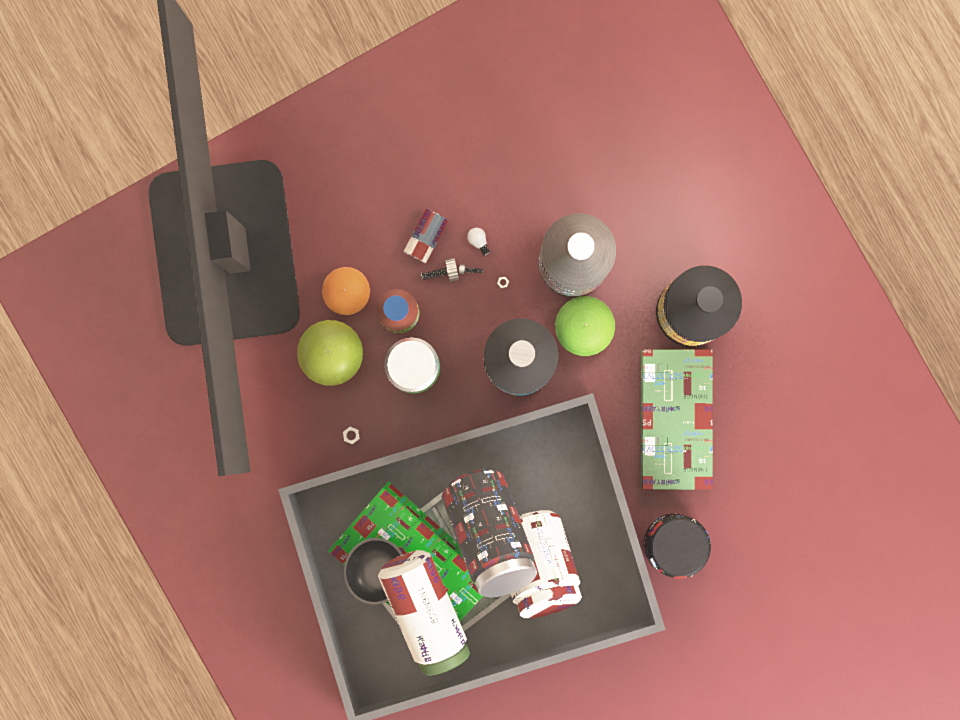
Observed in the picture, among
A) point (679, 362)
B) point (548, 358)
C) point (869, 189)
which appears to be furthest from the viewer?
point (869, 189)

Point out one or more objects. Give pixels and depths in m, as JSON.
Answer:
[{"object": "bulb", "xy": [478, 240], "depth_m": 3.606}, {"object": "jar", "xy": [677, 545], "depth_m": 3.498}]

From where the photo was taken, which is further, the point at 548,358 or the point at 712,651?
the point at 712,651

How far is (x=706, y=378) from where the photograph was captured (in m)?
3.584

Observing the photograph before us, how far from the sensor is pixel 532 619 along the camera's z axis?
11.845ft

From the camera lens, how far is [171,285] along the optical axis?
11.863 ft

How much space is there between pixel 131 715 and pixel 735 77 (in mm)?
1458

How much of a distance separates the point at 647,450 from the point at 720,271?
0.301 m

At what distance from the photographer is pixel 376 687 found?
3608 mm

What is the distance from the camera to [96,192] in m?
4.422

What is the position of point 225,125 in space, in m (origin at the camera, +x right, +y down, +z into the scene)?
(-0.391, -0.360, 4.425)

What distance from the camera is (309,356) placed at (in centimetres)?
355.4

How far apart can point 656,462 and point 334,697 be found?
19.68 inches

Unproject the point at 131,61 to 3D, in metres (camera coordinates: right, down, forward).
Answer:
(-0.536, -0.459, 4.428)

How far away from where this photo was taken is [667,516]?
3.545 meters

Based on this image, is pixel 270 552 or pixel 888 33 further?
pixel 888 33

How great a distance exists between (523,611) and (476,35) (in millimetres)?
731

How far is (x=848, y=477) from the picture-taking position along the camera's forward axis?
11.869 feet
